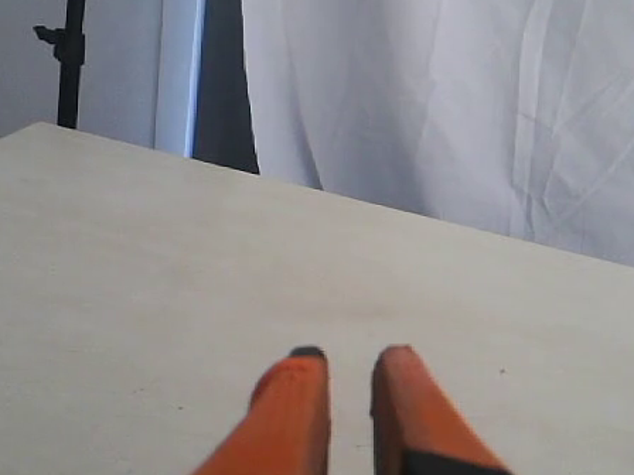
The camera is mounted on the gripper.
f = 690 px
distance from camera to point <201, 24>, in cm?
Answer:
It's about 80.6 centimetres away.
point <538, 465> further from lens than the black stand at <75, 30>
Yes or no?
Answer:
no
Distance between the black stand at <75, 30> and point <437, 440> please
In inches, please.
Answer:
It's about 25.3 inches.
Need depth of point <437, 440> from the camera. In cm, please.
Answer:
Depth: 8.6 centimetres.
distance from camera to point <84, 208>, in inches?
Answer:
Somewhere near 20.8 inches.
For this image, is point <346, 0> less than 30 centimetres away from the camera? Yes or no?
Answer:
no
